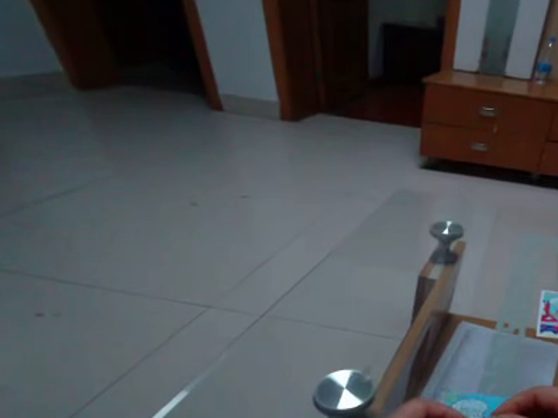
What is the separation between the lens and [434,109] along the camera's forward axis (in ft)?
5.239

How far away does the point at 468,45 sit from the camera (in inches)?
67.48

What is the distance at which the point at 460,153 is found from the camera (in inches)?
63.10

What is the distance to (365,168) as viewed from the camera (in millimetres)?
1877

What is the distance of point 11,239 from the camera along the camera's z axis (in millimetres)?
1485

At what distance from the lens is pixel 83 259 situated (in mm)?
1354

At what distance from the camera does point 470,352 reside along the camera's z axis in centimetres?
69.2

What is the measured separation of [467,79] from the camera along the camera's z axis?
1707 millimetres

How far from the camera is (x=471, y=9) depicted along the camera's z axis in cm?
168.6
